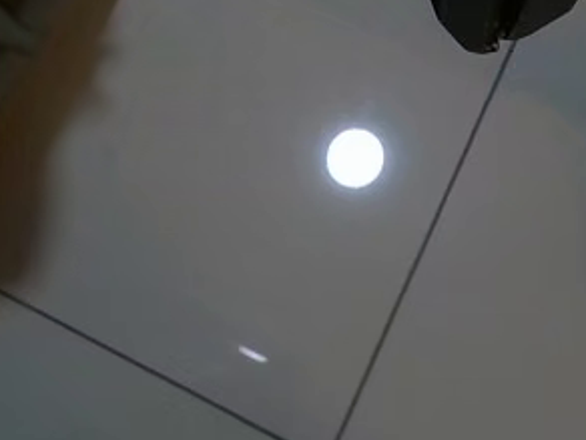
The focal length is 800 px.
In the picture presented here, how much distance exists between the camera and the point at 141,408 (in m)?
0.693

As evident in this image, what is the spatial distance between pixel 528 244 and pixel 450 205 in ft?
0.226

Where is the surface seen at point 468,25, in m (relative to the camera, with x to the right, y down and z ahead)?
(0.020, -0.022, 0.087)

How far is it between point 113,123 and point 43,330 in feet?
0.603

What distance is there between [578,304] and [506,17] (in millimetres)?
558

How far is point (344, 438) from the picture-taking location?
0.644m

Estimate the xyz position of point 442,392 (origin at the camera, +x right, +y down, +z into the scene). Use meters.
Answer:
(0.117, 0.134, 0.624)

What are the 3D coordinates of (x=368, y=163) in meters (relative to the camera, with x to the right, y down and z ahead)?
(0.062, -0.046, 0.650)

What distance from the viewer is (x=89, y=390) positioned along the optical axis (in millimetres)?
707

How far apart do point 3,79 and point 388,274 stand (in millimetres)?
339

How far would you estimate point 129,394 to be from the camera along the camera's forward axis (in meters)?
0.697

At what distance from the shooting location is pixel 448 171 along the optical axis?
631 mm

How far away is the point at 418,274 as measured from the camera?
2.081 feet

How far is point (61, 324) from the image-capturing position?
71.7 cm

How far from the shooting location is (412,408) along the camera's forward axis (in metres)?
0.630

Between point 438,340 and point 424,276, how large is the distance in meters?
0.051

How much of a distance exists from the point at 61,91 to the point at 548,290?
0.448m

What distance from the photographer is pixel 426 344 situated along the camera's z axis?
2.065 ft
